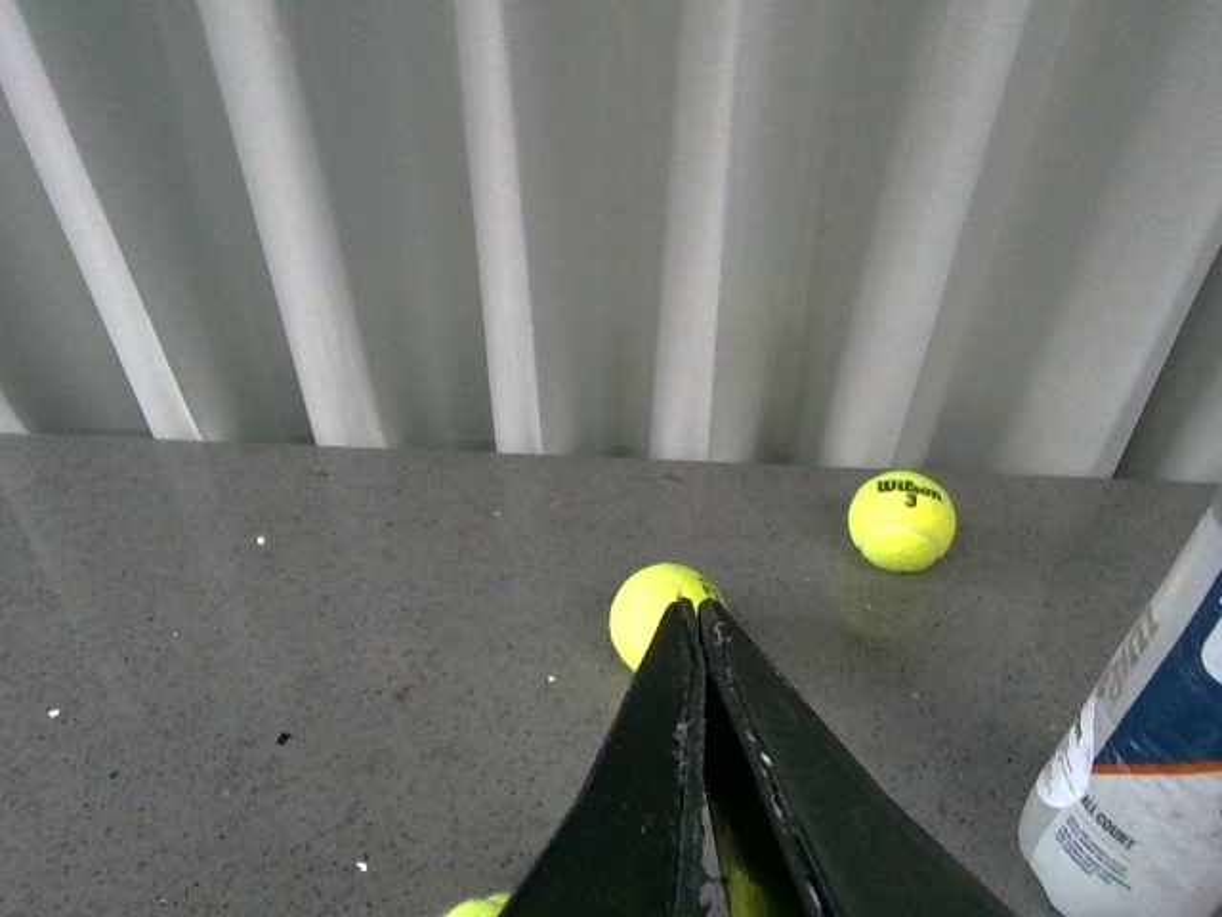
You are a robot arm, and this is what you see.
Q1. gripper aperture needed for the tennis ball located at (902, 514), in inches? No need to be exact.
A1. 3 in

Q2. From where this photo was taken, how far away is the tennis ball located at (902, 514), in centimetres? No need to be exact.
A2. 49 cm

